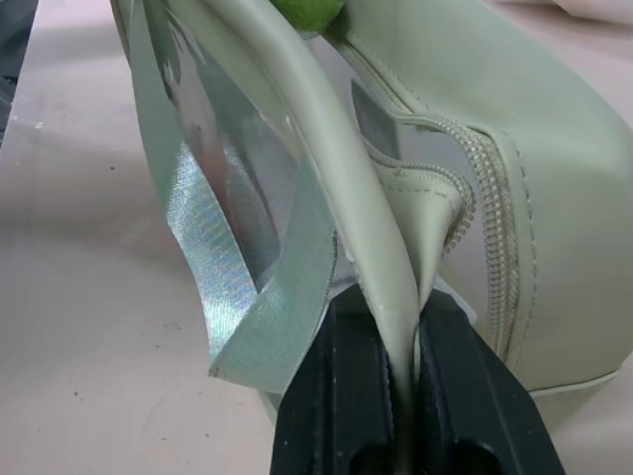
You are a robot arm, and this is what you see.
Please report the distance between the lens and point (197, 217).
19.7 cm from the camera.
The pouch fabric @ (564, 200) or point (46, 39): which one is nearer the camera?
Should be the pouch fabric @ (564, 200).
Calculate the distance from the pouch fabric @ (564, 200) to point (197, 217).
About 14.4 cm apart.
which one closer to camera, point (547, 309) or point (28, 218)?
point (547, 309)
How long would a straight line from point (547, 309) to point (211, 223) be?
About 13.4 cm apart.
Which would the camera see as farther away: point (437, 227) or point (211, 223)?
My answer is point (211, 223).
